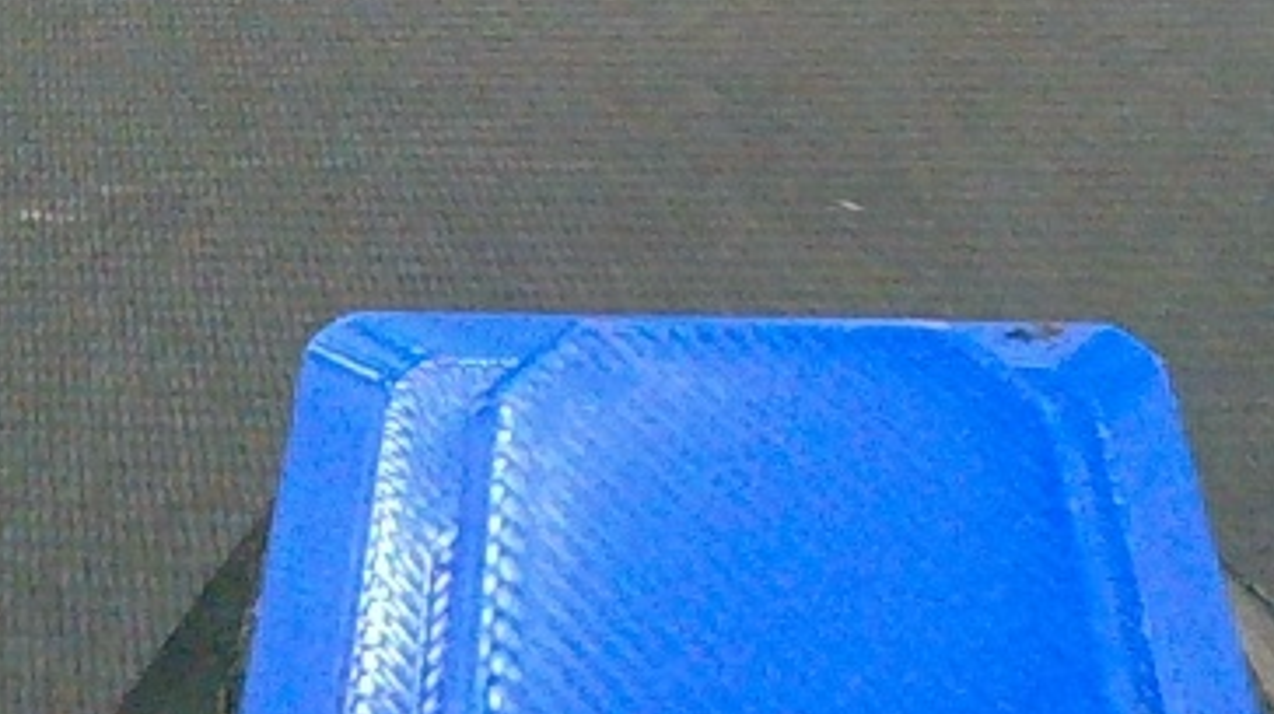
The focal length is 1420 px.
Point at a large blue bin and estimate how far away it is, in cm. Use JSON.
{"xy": [701, 649], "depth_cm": 6.4}
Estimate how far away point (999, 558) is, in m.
0.066
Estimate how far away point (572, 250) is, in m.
0.183
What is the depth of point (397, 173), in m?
0.194
